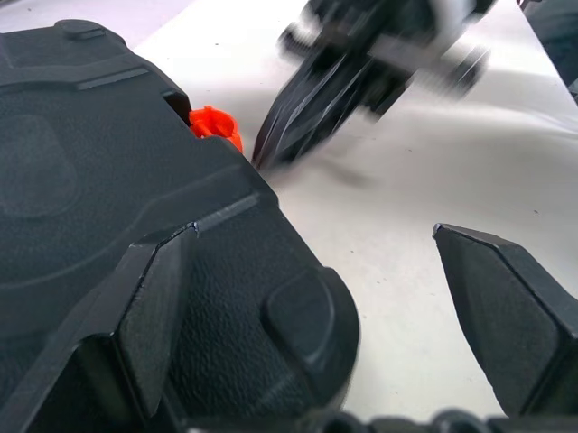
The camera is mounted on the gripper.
Prompt: Less than 20cm from the camera: is that where the textured shell near [99, 171] is?
(a) No
(b) Yes
Response: b

Prompt: What's the front-to-back distance from the spot at [85, 270] to the latch near [215, 124], relative to the camera?
(a) 5.4cm
(b) 1.3cm
(c) 2.1cm
(d) 3.4cm
Response: a

Prompt: Given 7cm, is the spot at [296, 145] nearer the camera than that?
(a) No
(b) Yes
Response: a

